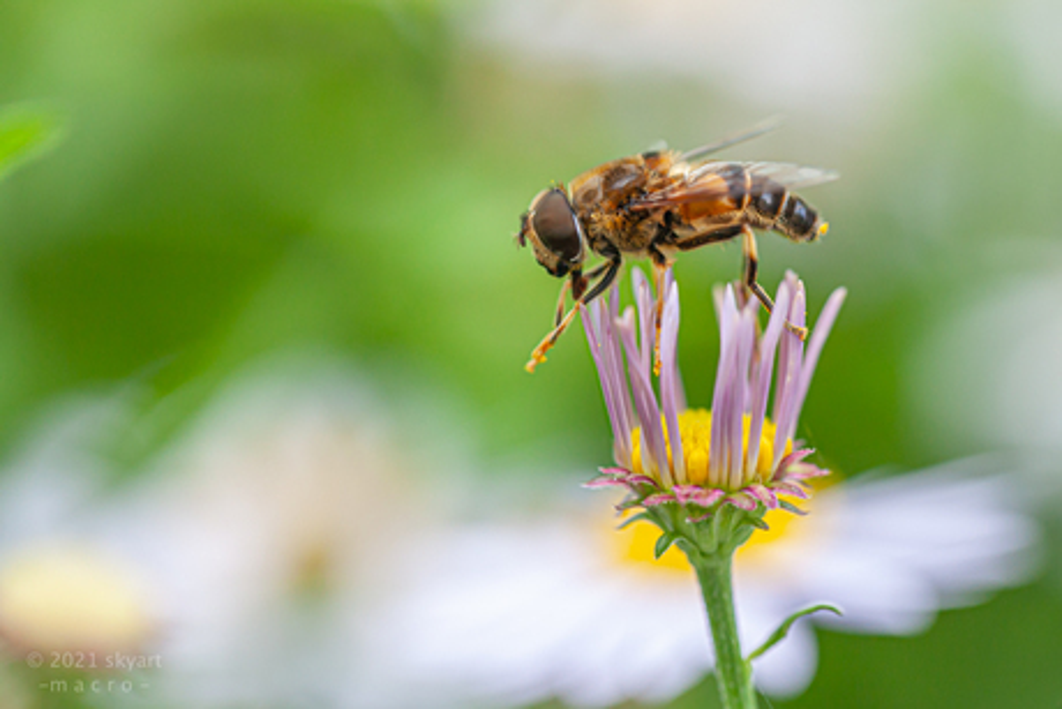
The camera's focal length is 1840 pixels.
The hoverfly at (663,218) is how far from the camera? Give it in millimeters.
approx. 78 mm

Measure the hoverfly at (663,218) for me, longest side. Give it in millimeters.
approx. 14 mm

